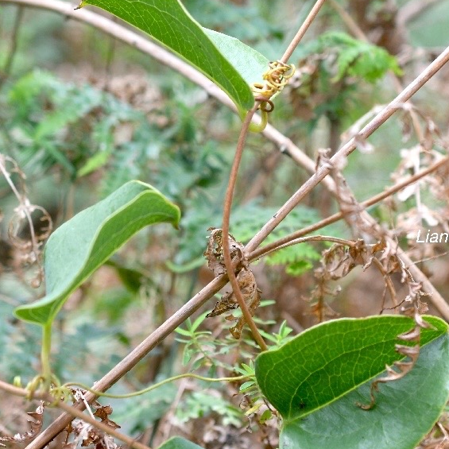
Distance to the thin brown stick near (400, 184) exceeds distance to the curled tendril near (270, 89) by how much? No need to be exact.
0.07 m

What's the depth of the brown vine stem near (23, 392) in this frame? No need to be exact.
0.35 m

Please report the distance between the lens and the surface at (301, 417). No need to be exact.
0.39 m

How far is the surface at (254, 106) from where the picture was taken? No need to be exact.
0.38 m

